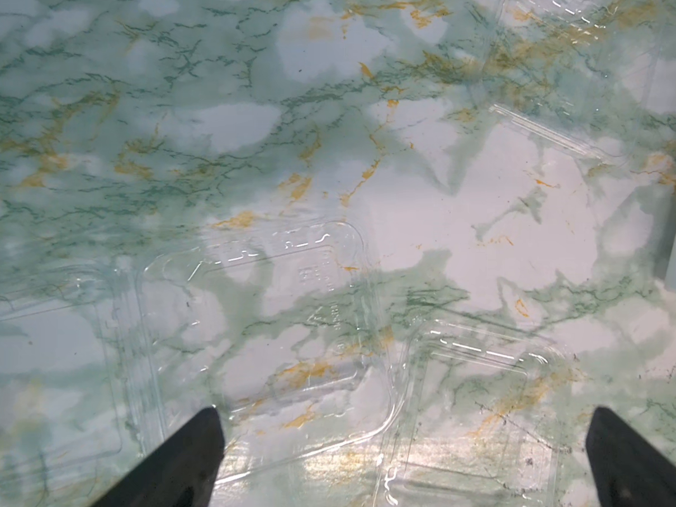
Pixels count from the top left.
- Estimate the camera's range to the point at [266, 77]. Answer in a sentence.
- The point at [266, 77] sits about 19.9 cm away.
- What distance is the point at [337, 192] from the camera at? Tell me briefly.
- Somewhere near 20.4 cm.
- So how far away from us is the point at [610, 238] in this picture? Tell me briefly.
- 21.2 cm, roughly.
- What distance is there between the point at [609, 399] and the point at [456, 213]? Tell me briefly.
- About 14.9 cm apart.
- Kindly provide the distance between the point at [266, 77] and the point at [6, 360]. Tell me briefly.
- Best guess: 17.5 cm.
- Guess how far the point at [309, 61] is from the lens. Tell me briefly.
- Looks like 19.9 cm.
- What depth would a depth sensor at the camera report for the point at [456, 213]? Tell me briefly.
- 20.8 cm, roughly.
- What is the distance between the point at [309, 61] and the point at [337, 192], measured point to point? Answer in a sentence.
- My estimate is 6.8 cm.
